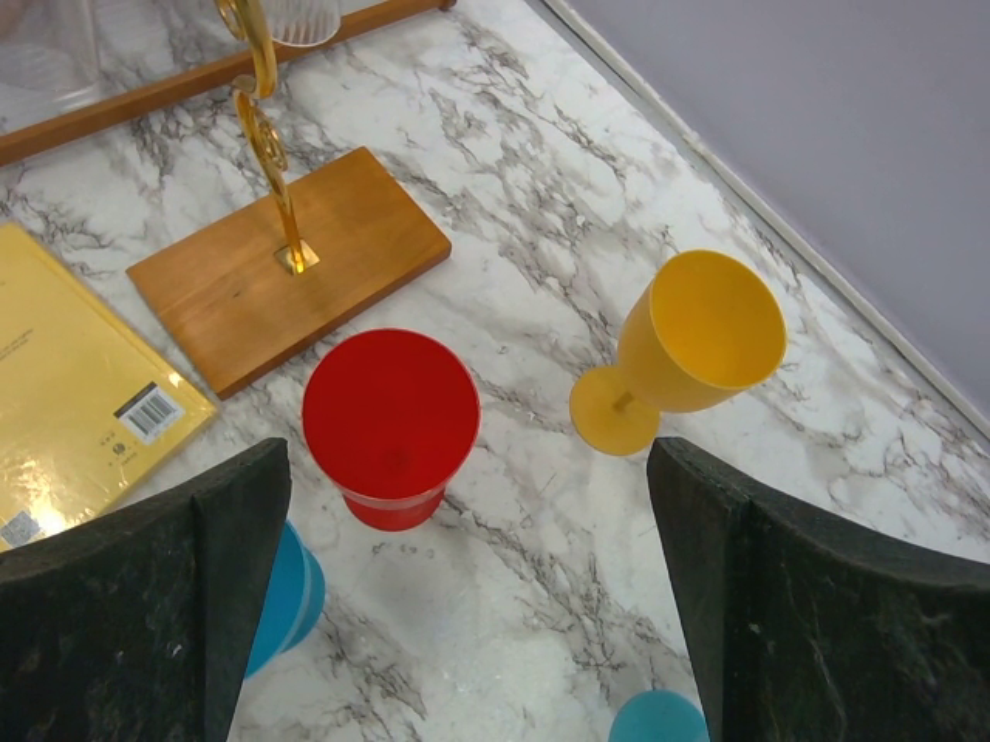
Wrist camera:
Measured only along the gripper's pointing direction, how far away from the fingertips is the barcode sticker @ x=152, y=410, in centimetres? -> About 16.5 centimetres
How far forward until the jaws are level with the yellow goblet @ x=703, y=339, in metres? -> About 0.179 metres
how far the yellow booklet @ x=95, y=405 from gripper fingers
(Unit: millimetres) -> About 367 millimetres
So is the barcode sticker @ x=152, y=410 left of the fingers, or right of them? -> Left
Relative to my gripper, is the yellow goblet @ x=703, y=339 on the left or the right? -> Right
